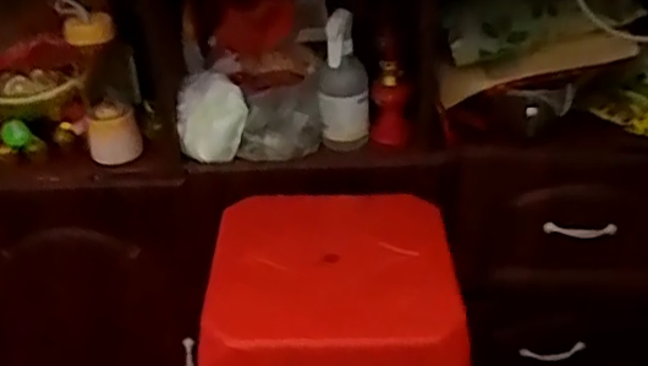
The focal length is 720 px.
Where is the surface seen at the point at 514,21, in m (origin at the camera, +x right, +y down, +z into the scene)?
(0.347, -0.295, 1.318)

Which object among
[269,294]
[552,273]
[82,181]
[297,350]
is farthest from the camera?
[552,273]

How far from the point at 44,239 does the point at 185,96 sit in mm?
326

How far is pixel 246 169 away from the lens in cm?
109.3

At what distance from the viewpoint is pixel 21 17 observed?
113.5cm

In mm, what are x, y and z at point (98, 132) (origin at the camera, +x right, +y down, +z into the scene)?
(-335, -74, 1071)

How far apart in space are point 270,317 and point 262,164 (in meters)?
0.30

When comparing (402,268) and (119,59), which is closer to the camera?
(402,268)

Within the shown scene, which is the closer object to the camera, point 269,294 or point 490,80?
point 269,294

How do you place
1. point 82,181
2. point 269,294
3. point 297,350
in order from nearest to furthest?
point 297,350 < point 269,294 < point 82,181

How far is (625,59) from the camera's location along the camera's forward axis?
3.840ft

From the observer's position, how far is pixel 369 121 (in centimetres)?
116.0

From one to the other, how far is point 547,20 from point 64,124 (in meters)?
0.76

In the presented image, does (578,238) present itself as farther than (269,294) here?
Yes

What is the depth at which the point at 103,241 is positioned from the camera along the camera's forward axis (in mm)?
1123

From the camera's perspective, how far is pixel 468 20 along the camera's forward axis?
1.24m

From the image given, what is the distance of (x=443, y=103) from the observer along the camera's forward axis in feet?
3.68

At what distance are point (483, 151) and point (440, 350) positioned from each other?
0.44 m

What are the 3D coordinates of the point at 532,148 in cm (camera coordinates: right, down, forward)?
(32.8, -5.4, 113.1)

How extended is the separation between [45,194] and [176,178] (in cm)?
19.3

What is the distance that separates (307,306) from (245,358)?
0.402 ft

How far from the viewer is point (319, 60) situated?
1077 mm

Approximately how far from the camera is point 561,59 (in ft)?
3.69
